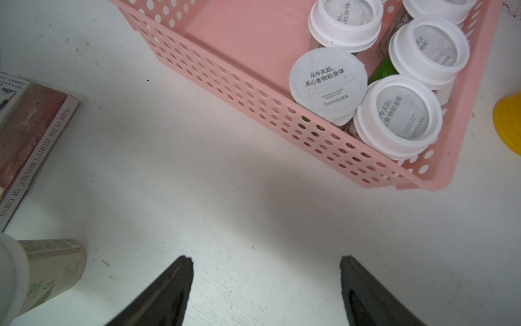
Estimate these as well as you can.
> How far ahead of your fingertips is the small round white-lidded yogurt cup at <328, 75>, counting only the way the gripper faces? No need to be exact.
13 cm
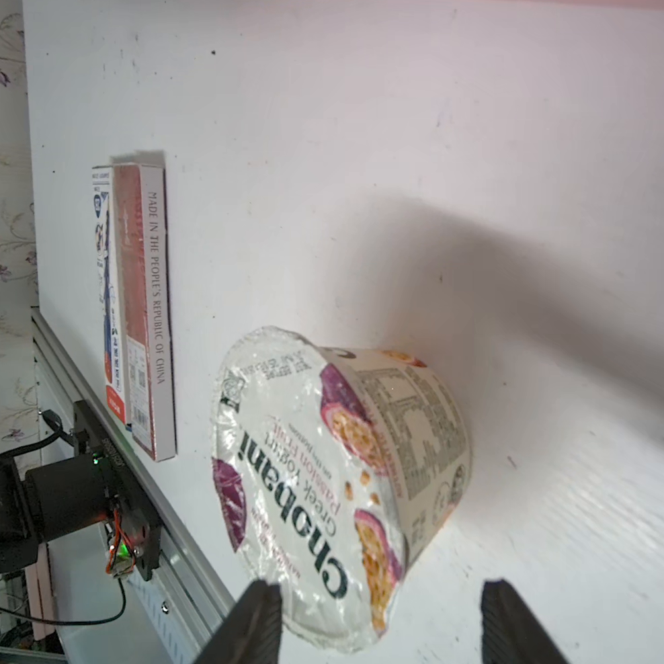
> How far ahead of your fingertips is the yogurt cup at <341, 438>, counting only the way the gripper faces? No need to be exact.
3 cm
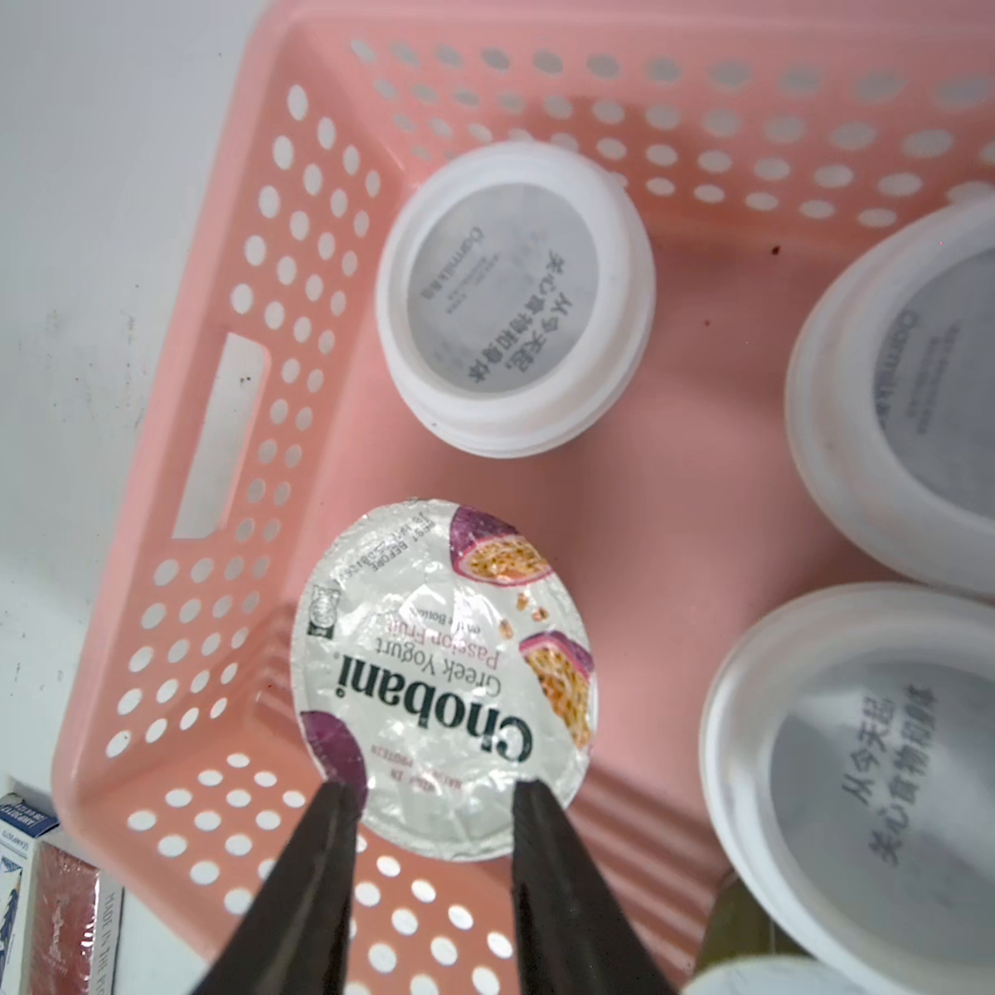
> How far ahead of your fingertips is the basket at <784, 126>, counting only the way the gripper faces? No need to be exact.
11 cm
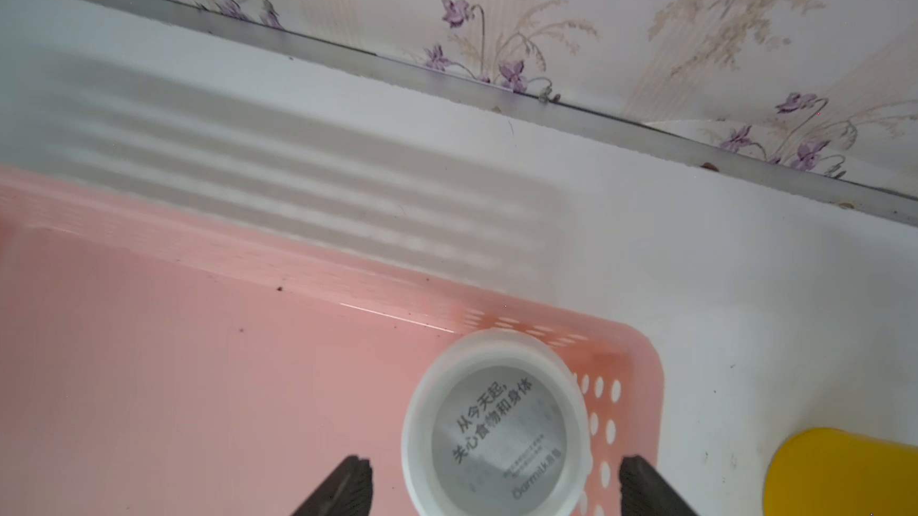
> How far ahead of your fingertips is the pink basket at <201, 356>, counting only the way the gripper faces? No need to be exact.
9 cm
